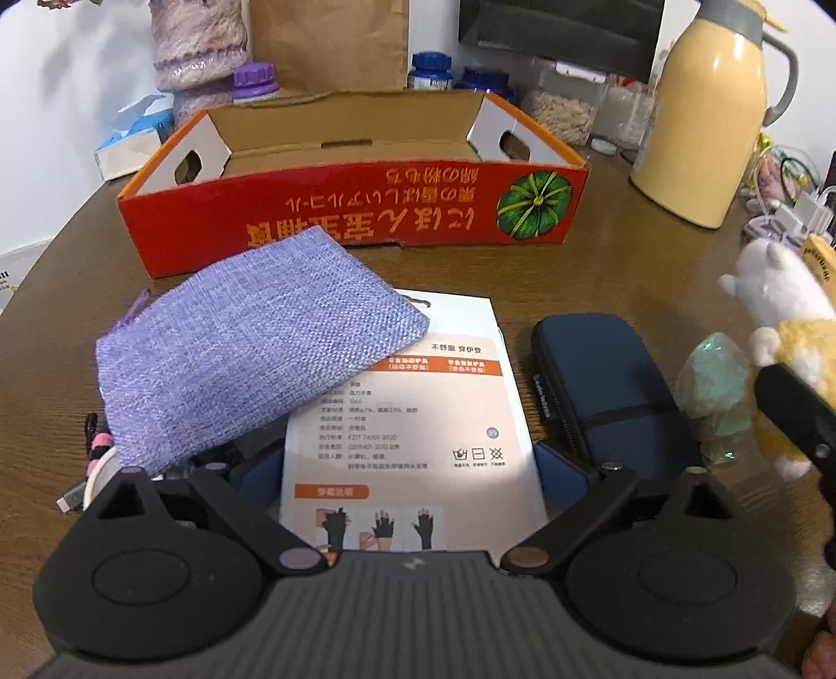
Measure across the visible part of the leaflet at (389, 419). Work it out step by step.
Actual size ≈ 9.0 cm
Endpoints: (291, 415), (527, 427)
Size in pixels = √((527 - 291)² + (427 - 415)²) = 236 px
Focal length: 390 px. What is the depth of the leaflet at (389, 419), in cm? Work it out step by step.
Distance = focal length · actual size / size in pixels = 390 · 9.0 / 236 = 14.9 cm
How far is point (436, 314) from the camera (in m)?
0.187
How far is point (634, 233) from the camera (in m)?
0.323
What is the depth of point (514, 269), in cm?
26.4
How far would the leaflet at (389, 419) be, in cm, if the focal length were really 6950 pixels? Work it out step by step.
Distance = focal length · actual size / size in pixels = 6950 · 9.0 / 236 = 265.0 cm
